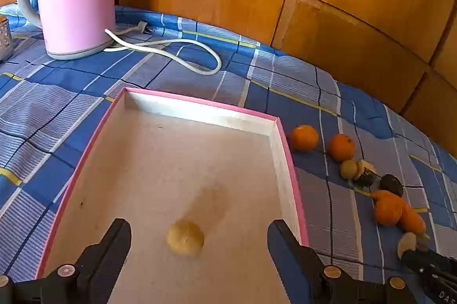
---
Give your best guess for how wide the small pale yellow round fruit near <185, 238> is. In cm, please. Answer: 2.9
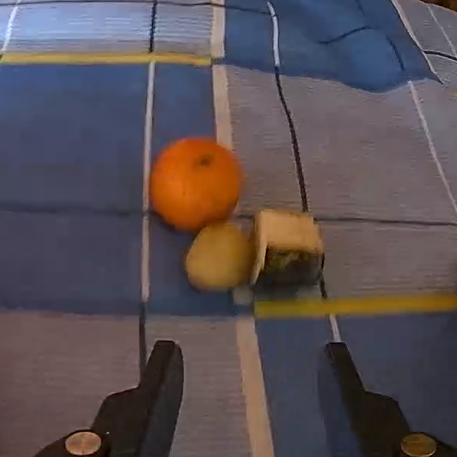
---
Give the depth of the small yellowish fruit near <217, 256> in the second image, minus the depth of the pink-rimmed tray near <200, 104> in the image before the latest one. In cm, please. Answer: -8.9
